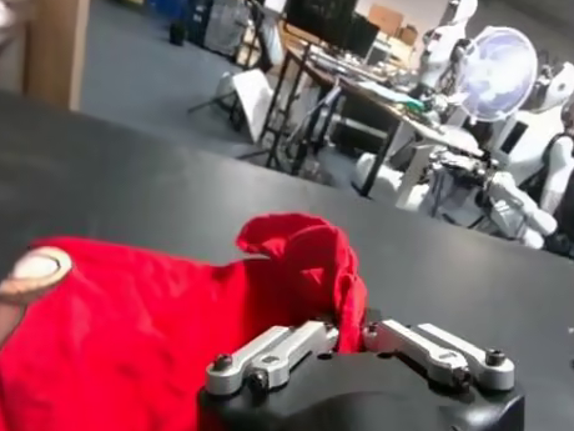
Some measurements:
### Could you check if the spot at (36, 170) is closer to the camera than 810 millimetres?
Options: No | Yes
Yes

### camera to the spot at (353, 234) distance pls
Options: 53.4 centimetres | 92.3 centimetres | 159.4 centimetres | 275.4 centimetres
53.4 centimetres

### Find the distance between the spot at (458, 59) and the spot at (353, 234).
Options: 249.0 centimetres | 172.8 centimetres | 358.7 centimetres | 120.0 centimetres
249.0 centimetres

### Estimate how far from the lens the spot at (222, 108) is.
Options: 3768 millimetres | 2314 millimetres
3768 millimetres

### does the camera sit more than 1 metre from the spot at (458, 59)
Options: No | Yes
Yes

